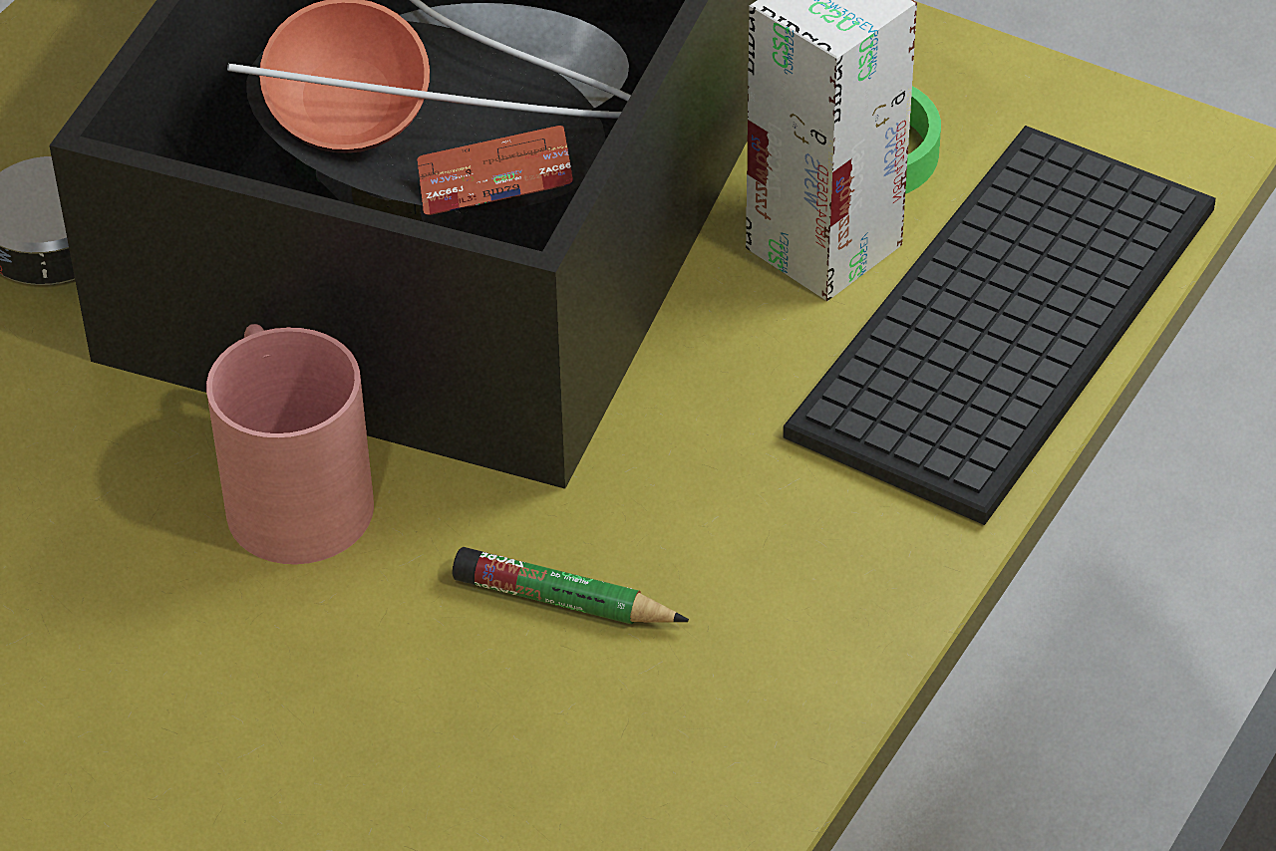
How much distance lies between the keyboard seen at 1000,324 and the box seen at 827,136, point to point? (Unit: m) 0.16 m
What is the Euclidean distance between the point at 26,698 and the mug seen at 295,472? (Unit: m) 0.19 m
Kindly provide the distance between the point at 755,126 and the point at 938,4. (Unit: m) 1.48 m
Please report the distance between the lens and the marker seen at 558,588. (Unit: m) 1.78 m
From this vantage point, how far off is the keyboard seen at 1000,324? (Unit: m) 1.92 m
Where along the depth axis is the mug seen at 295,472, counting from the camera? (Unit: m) 1.77 m
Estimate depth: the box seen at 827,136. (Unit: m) 1.87 m
